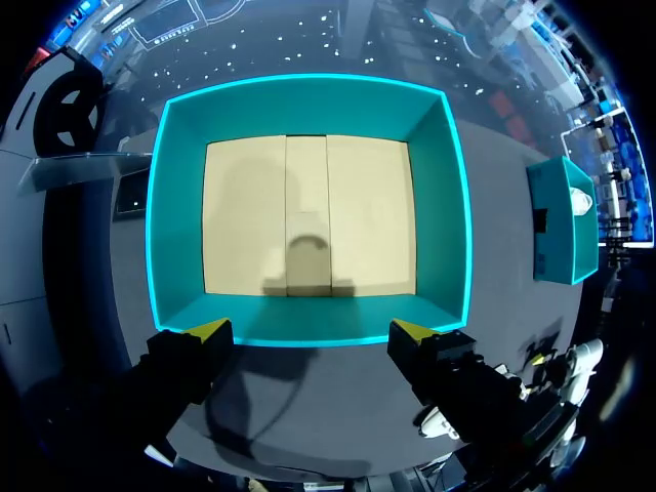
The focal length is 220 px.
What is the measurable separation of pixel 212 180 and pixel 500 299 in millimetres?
634

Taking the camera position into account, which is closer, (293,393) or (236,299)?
(236,299)

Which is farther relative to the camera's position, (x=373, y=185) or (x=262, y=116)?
(x=373, y=185)

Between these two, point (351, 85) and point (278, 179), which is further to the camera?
point (278, 179)

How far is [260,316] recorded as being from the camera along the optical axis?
254 millimetres

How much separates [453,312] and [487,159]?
0.36 meters

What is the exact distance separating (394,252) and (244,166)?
0.28 meters

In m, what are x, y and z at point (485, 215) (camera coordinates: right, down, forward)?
(0.341, -0.059, 0.346)

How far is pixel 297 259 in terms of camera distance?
330mm

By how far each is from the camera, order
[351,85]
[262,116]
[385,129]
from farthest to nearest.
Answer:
[385,129], [262,116], [351,85]

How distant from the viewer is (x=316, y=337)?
0.20 meters

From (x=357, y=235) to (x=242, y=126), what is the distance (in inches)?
9.86

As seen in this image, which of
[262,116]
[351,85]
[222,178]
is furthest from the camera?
[222,178]

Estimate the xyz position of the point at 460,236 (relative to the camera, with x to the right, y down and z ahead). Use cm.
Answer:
(16.5, -0.9, 21.4)

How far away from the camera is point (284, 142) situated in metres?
0.33

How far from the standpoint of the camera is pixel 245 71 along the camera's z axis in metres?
0.33

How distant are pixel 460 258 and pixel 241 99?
337 millimetres

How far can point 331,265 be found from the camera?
0.33 metres

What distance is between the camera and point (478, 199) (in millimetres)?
345

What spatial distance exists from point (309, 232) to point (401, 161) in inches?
7.81

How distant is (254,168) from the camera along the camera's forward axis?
1.071 ft

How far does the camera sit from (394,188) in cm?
33.4

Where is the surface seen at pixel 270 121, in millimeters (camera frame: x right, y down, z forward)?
(-73, -184, 282)
